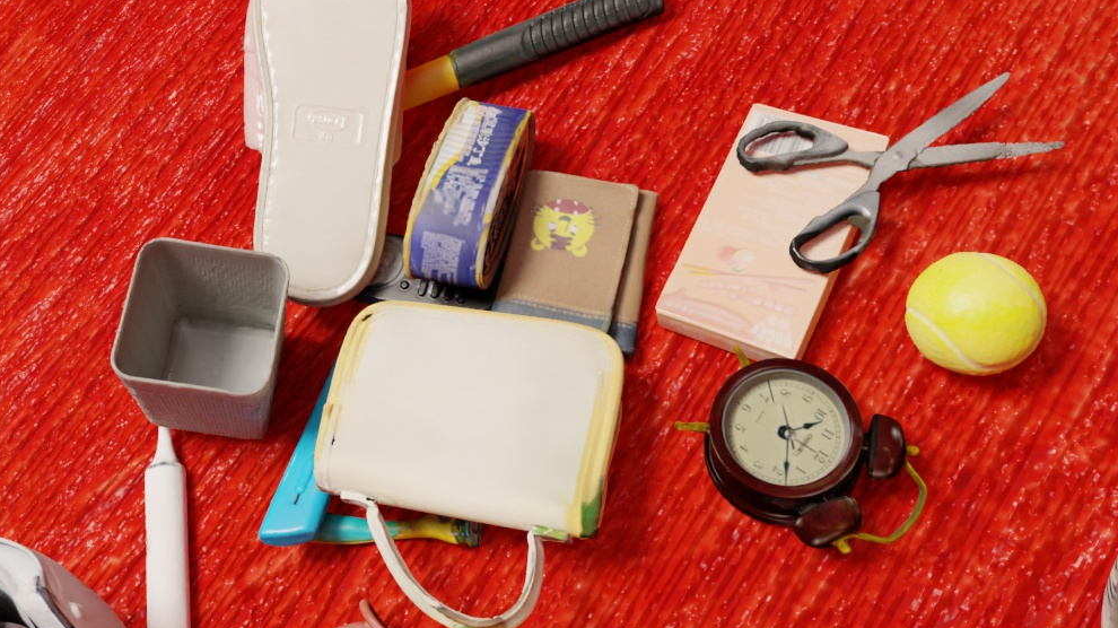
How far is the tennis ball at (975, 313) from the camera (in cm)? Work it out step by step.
Edges: (905, 311), (1047, 311)
Real span across the view ≈ 7.5 cm
Span in pixels = 1047 - 905 = 142 px
Focal length ≈ 1040 px
Distance from the camera = focal length * real span / span in pixels = 1040 * 7.5 / 142 = 54.9 cm
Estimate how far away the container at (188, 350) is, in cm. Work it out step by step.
Edges: (212, 245), (183, 430)
Real span across the view ≈ 11.6 cm
Span in pixels = sqrt((212 - 183)^2 + (430 - 245)^2) = 187 px
Distance from the camera = focal length * real span / span in pixels = 1040 * 11.6 / 187 = 64.5 cm
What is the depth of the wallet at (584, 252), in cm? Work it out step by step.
Edges: (605, 181), (566, 321)
Real span across the view ≈ 9.1 cm
Span in pixels = sqrt((605 - 566)^2 + (321 - 181)^2) = 145 px
Distance from the camera = focal length * real span / span in pixels = 1040 * 9.1 / 145 = 65.3 cm
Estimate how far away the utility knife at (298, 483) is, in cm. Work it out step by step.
Edges: (332, 370), (258, 537)
Real span across the view ≈ 11.3 cm
Span in pixels = sqrt((332 - 258)^2 + (537 - 370)^2) = 183 px
Distance from the camera = focal length * real span / span in pixels = 1040 * 11.3 / 183 = 64.2 cm
